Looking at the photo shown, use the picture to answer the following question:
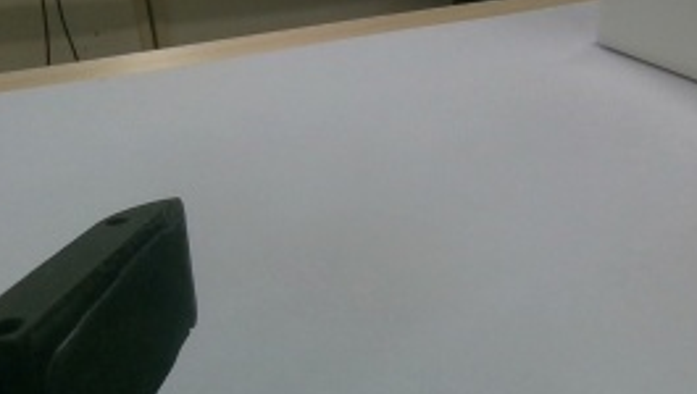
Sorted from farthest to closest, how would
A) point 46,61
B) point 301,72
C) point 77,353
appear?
point 46,61 > point 301,72 > point 77,353

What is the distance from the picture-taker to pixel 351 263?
0.237 meters

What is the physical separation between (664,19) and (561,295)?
0.933 ft

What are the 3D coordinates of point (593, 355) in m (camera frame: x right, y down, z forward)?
(0.086, 0.056, 0.196)

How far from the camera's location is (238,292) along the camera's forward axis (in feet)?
0.732

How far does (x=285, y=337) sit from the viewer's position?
20.5 centimetres

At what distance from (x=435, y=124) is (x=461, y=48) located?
13.2 centimetres

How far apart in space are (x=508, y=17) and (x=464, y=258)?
13.25 inches

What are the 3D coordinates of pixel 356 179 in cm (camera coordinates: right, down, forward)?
(0.5, -0.9, 28.9)

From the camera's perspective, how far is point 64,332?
0.215ft

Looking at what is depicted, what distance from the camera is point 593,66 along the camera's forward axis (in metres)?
0.417

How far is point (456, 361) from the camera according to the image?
195 millimetres

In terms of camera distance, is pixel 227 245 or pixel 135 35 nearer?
pixel 227 245

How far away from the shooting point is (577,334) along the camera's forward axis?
203 millimetres

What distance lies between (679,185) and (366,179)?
164 mm

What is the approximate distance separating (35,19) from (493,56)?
3.976ft

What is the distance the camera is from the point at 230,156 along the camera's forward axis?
0.305 meters

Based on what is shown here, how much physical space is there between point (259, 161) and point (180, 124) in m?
0.061

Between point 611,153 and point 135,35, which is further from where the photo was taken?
point 135,35

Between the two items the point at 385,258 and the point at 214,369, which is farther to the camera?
the point at 385,258

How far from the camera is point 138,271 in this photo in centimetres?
8.0

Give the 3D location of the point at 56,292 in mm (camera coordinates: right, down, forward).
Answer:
(-33, 11, 69)

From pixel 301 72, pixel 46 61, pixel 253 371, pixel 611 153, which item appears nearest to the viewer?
pixel 253 371
